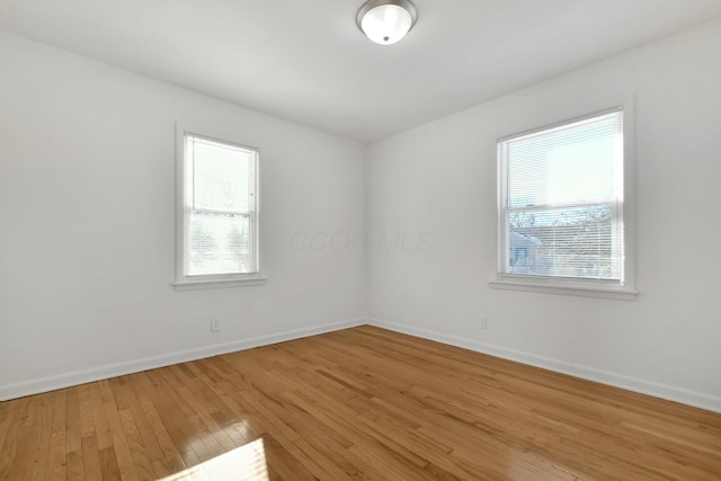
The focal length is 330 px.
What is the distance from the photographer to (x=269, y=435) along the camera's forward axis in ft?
6.57

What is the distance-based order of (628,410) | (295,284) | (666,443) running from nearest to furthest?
(666,443)
(628,410)
(295,284)

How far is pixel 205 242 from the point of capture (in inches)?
137

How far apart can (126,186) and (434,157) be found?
10.9ft

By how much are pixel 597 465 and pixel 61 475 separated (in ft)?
9.07

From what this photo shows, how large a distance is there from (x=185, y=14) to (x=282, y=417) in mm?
2863

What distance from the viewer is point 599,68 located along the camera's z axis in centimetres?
283

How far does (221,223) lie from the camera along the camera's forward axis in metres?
3.58

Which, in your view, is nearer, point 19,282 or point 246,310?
point 19,282

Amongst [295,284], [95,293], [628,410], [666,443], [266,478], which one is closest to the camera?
[266,478]

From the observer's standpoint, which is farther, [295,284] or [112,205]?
[295,284]

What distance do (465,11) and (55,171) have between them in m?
3.37

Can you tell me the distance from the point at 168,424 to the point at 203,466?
1.94ft

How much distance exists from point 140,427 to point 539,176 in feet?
12.7

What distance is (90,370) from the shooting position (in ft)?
9.09

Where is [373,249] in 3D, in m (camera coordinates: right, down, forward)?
(0.20, 0.14, 4.95)

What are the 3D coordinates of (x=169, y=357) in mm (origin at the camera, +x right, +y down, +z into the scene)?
(-1862, 1143, 3182)

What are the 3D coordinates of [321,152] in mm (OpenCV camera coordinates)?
(-538, -1217, 4520)

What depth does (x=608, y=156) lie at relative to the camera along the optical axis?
2816 mm

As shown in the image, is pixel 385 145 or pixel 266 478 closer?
pixel 266 478

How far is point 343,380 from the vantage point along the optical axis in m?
2.85

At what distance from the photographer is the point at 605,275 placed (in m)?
2.82

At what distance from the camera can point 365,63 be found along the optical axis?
2863 millimetres
